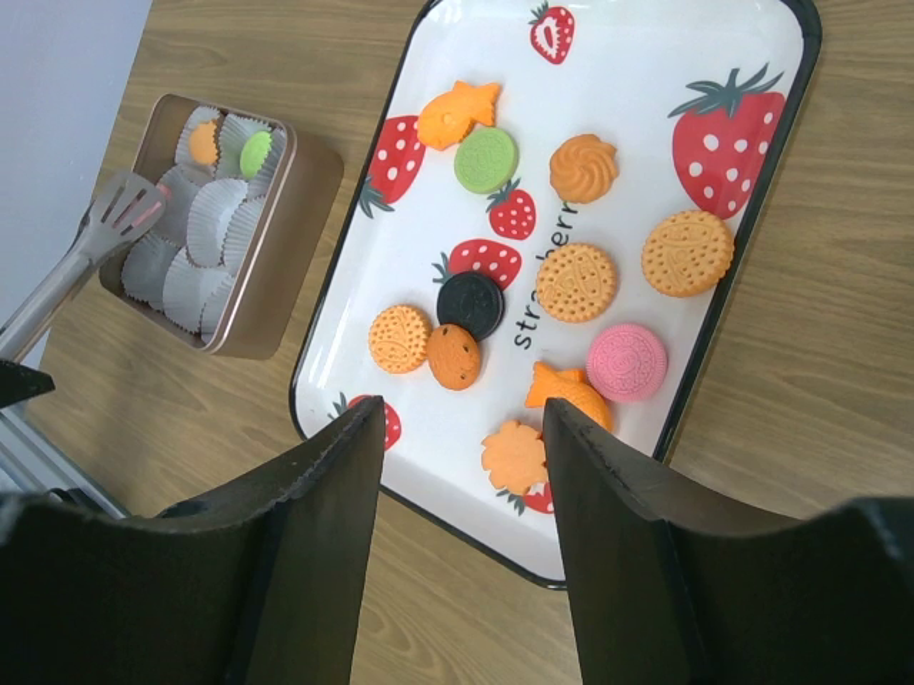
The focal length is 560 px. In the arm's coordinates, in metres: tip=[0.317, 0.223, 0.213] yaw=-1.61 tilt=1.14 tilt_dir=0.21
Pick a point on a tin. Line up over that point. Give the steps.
Tin: at (300, 243)
Spot straight below the gripper: (625, 431)
Error right in the image ≈ -0.233 m
Error up in the image ≈ 0.149 m
Image right, in the arm's axes = (cos(yaw), sin(yaw)) = (cos(-1.61), sin(-1.61)) = (-0.039, -0.999)
Image up, in the arm's axes = (-sin(yaw), cos(yaw)) = (0.999, -0.039)
Move = error right × image right + error up × image up = -0.233 × (-0.039, -0.999) + 0.149 × (0.999, -0.039) = (0.158, 0.227) m
New position = tip + move = (0.317, 0.223) + (0.158, 0.227) = (0.475, 0.450) m
Length of the move = √(0.158² + 0.227²) = 0.277 m
Lined up already (within 0.02 m)? 0.277 ≥ 0.02, so no
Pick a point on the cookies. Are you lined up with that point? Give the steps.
Cookies: at (576, 283)
Spot straight below the gripper: (625, 431)
Error right in the image ≈ -0.018 m
Error up in the image ≈ 0.085 m
Image right, in the arm's axes = (cos(yaw), sin(yaw)) = (cos(-1.61), sin(-1.61)) = (-0.039, -0.999)
Image up, in the arm's axes = (-sin(yaw), cos(yaw)) = (0.999, -0.039)
Move = error right × image right + error up × image up = -0.018 × (-0.039, -0.999) + 0.085 × (0.999, -0.039) = (0.086, 0.015) m
New position = tip + move = (0.317, 0.223) + (0.086, 0.015) = (0.403, 0.238) m
Length of the move = √(0.086² + 0.015²) = 0.087 m
Lined up (within 0.02 m)? 0.087 ≥ 0.02, so no
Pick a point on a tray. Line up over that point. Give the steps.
Tray: at (629, 57)
Spot straight below the gripper: (625, 431)
Error right in the image ≈ 0.020 m
Error up in the image ≈ 0.222 m
Image right, in the arm's axes = (cos(yaw), sin(yaw)) = (cos(-1.61), sin(-1.61)) = (-0.039, -0.999)
Image up, in the arm's axes = (-sin(yaw), cos(yaw)) = (0.999, -0.039)
Move = error right × image right + error up × image up = 0.020 × (-0.039, -0.999) + 0.222 × (0.999, -0.039) = (0.221, -0.029) m
New position = tip + move = (0.317, 0.223) + (0.221, -0.029) = (0.538, 0.194) m
Length of the move = √(0.221² + (-0.029)²) = 0.223 m
Lined up already (within 0.02 m)? 0.223 ≥ 0.02, so no
